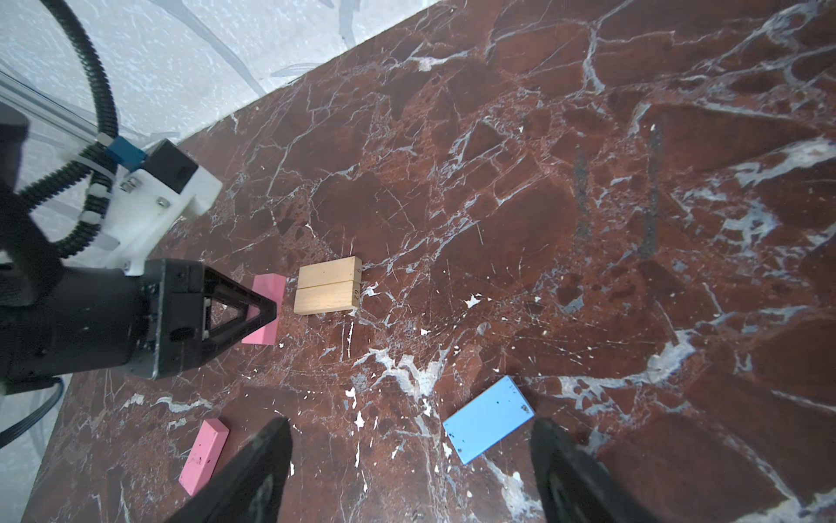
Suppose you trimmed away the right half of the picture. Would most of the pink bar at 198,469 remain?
yes

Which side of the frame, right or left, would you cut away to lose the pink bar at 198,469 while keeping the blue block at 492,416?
left

